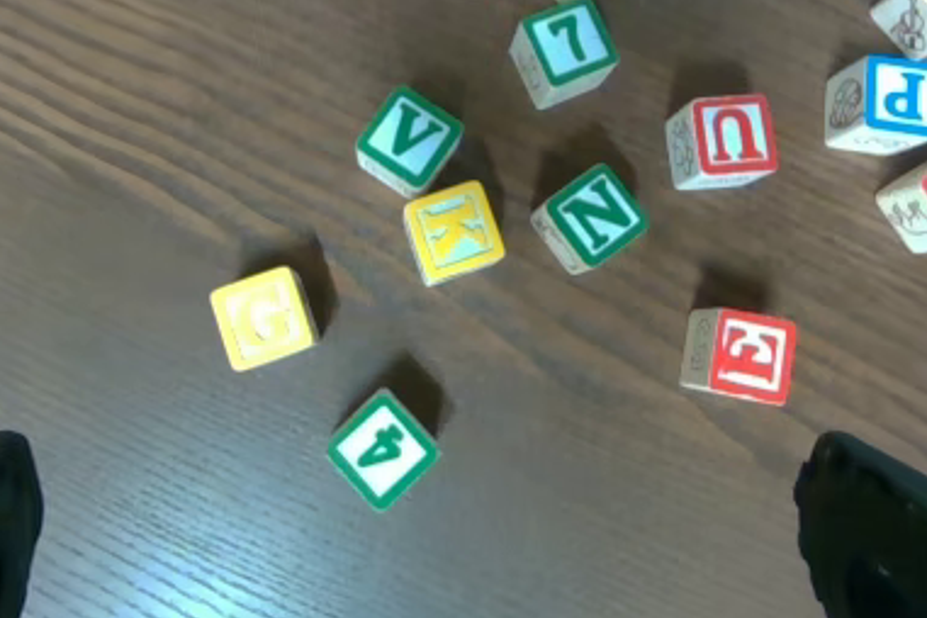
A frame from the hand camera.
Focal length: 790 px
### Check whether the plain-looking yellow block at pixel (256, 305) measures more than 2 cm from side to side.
Yes.

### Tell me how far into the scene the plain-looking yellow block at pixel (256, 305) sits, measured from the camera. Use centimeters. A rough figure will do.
~28 cm.

